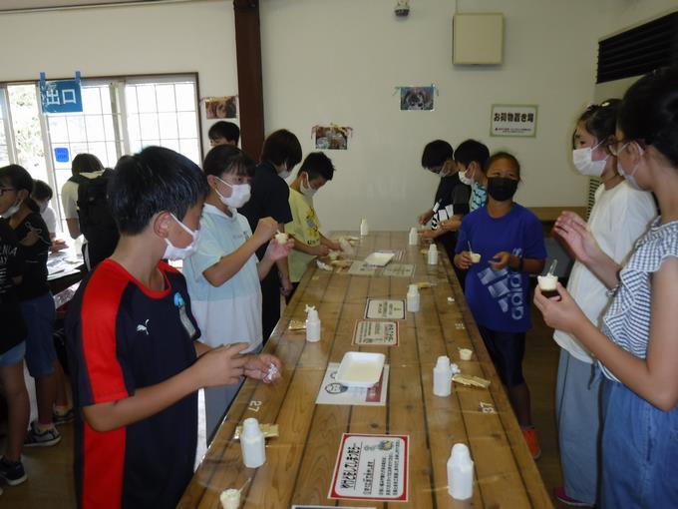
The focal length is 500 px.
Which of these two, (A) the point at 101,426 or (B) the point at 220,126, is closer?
(A) the point at 101,426

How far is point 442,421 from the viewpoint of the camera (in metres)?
1.29

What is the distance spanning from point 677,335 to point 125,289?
117cm

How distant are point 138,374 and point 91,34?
16.6ft

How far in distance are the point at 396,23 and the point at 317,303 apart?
3541 mm

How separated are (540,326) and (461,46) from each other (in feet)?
8.65

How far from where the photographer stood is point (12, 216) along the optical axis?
252cm

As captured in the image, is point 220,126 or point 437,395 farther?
point 220,126

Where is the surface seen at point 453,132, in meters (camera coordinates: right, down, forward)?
(1.13, -1.21, 4.91)

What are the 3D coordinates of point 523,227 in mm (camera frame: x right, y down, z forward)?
(877, -130, 2359)

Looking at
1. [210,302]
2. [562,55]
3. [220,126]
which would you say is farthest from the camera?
[562,55]

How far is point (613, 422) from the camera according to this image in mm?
1258

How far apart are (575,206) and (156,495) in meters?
4.82

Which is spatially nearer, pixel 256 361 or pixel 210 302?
pixel 256 361

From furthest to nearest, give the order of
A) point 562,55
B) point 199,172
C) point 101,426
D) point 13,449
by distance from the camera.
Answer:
1. point 562,55
2. point 13,449
3. point 199,172
4. point 101,426

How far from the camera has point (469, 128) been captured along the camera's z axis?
16.0 feet

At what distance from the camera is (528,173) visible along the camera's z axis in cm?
498

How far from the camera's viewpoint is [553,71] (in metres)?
4.73

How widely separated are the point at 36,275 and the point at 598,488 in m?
2.62

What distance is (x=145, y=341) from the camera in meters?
1.17

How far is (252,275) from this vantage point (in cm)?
201

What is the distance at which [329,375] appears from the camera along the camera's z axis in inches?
61.2

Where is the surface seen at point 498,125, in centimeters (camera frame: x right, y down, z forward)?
(156, -126, 487)
